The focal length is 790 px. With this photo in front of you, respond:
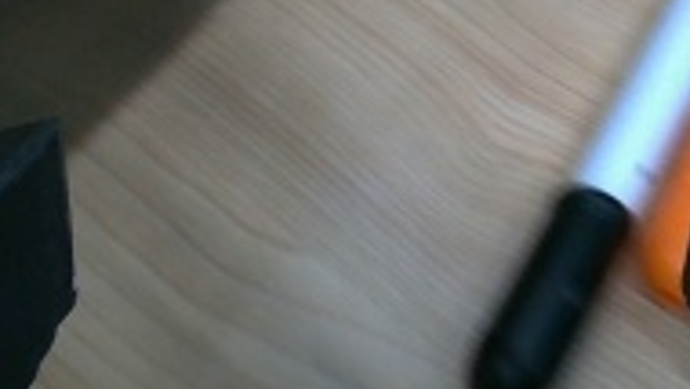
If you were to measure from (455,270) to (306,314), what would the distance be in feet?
0.103

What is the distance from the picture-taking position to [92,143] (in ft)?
0.560

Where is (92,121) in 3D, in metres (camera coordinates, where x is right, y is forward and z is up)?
(-0.056, 0.173, 0.016)

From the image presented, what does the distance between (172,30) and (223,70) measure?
0.015 metres

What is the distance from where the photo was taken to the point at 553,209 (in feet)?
0.515

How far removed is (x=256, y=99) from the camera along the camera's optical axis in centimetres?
18.0

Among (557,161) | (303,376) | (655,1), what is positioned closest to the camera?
(303,376)

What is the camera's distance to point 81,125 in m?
0.171

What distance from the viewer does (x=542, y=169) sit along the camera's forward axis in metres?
0.176

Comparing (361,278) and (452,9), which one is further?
(452,9)

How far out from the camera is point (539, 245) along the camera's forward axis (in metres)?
0.152

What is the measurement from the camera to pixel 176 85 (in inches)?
7.08

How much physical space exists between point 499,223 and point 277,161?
0.049 metres

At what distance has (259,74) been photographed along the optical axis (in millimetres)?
183

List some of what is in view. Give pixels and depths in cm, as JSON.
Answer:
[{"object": "black-capped marker", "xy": [622, 169], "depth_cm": 15.9}]

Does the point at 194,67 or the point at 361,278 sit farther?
the point at 194,67

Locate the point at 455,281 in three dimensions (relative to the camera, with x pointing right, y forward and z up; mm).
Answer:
(22, 162, -17)

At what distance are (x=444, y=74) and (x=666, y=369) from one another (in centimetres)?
7.8
